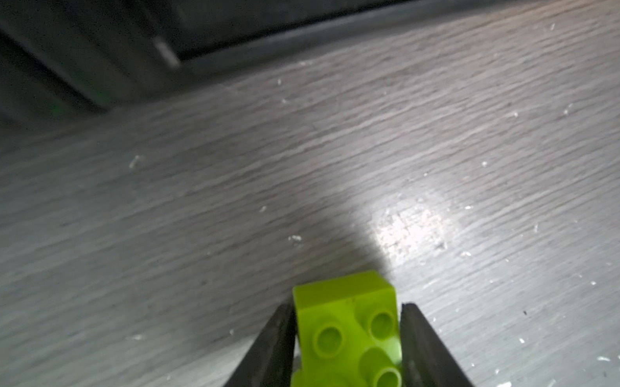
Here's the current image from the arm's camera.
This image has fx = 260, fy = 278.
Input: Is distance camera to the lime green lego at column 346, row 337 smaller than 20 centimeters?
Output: Yes.
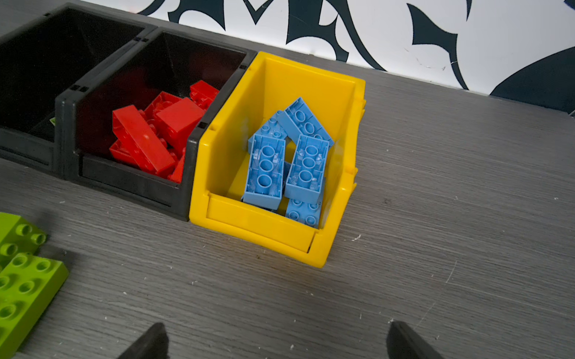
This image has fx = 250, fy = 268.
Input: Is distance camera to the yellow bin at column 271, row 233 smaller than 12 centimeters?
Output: No.
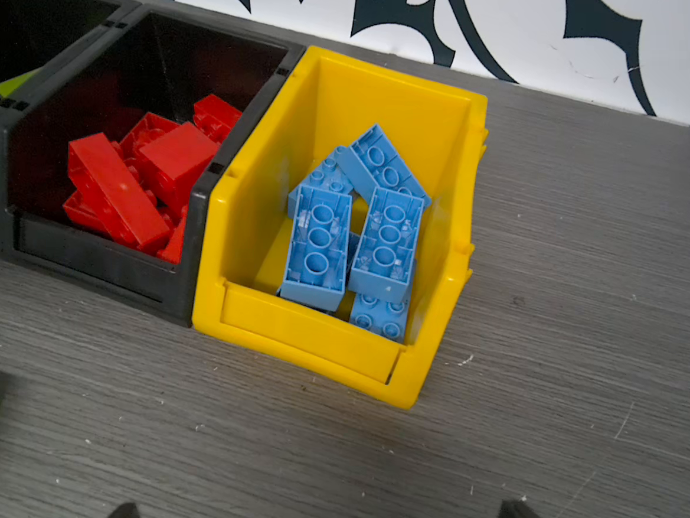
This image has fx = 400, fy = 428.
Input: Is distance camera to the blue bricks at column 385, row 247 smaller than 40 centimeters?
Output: Yes.
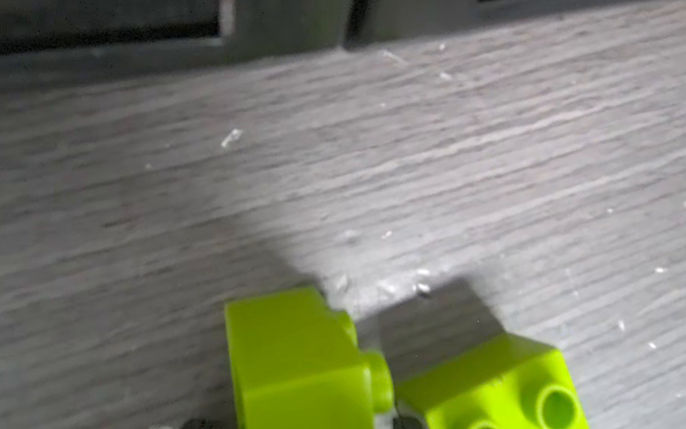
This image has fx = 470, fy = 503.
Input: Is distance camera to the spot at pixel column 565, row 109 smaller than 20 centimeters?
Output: Yes.
